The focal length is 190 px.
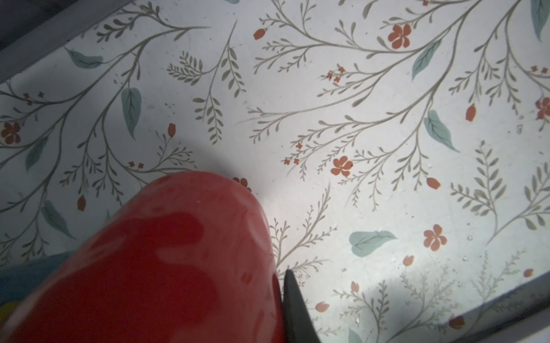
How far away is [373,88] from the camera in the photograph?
0.132 meters

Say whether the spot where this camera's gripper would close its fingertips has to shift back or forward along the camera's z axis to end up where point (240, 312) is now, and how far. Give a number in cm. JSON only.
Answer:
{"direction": "back", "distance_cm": 4.1}

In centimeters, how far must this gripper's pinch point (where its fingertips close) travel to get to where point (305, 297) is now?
6.5

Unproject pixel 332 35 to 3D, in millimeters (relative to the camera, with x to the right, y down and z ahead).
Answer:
(39, -87, 131)

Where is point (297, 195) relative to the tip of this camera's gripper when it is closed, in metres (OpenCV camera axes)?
(0.017, -0.035, 0.044)

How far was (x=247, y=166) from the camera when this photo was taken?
0.138 m

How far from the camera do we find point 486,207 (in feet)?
0.439

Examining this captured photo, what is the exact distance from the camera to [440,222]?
0.445ft

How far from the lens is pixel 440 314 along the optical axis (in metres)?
0.139

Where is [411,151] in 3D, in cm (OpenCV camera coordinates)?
(9.4, -1.3, 13.3)

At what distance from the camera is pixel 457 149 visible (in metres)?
0.132

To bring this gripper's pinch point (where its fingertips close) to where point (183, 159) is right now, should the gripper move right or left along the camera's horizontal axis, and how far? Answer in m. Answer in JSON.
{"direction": "left", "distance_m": 0.065}

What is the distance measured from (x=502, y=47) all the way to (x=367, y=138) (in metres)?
0.103

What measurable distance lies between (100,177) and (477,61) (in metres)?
0.275

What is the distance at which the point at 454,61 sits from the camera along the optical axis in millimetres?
129

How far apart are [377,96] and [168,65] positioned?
5.77 inches

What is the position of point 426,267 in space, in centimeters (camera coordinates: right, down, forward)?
(10.8, 6.4, 13.8)

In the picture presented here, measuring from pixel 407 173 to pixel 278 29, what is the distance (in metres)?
0.129

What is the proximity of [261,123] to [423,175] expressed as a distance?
0.387 feet

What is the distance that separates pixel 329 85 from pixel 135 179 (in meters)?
0.154

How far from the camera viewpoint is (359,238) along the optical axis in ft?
0.454

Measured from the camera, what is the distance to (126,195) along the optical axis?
0.142 meters
